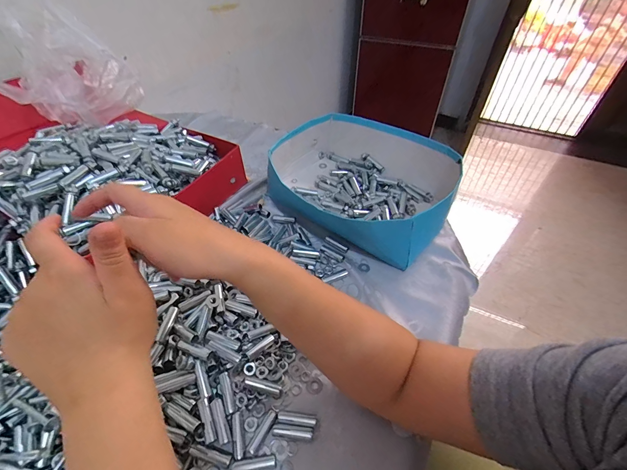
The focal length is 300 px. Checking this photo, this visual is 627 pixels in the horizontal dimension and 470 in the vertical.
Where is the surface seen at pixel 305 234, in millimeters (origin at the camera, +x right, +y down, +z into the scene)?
(-12, 0, 483)

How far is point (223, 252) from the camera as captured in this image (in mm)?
214

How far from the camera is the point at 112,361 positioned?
0.591 ft

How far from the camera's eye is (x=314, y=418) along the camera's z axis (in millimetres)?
303

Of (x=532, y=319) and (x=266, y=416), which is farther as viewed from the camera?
(x=532, y=319)

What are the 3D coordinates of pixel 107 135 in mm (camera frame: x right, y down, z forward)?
(-317, -154, 463)

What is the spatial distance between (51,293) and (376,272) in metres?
0.358

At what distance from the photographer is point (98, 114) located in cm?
51.7

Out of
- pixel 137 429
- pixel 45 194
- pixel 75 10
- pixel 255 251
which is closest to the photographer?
pixel 137 429

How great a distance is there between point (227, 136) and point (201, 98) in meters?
0.449

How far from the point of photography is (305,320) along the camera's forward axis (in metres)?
0.238

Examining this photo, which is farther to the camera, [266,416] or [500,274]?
[500,274]

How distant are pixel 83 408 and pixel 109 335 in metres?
0.041

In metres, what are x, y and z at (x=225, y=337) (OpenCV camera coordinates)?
(-0.101, 0.117, 0.345)

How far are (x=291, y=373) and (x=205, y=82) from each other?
1.040 metres

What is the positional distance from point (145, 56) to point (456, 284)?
1041mm

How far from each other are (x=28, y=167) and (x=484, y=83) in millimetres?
2065

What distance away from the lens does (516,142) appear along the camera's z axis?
235.4 centimetres

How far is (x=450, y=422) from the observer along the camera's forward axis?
0.243 metres

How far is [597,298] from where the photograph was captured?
1313 millimetres

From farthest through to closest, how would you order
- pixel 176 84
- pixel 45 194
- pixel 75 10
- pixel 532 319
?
1. pixel 532 319
2. pixel 176 84
3. pixel 75 10
4. pixel 45 194

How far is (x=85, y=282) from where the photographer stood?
181 mm

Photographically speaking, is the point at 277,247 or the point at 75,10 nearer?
the point at 277,247
